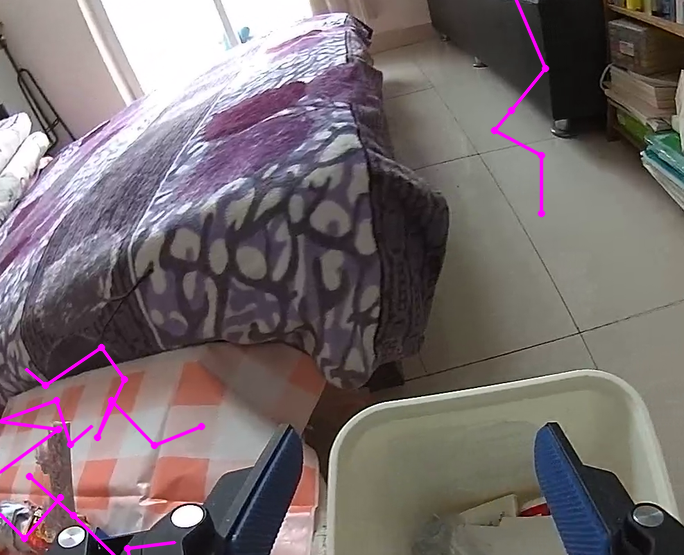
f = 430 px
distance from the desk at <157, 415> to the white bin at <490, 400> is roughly 12.3 inches
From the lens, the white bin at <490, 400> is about 11.0 inches away.
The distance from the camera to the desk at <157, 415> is 15.0 inches.
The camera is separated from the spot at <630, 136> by 31.0 inches.
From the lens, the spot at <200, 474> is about 12.7 inches away.
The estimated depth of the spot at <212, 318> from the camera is 17.5 inches.
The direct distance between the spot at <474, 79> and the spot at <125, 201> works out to 51.6 inches.
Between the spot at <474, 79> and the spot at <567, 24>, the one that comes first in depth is the spot at <567, 24>.
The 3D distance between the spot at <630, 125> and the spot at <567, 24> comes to 10.7 inches.
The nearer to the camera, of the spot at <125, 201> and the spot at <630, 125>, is the spot at <125, 201>.
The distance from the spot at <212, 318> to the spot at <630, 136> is 37.0 inches.
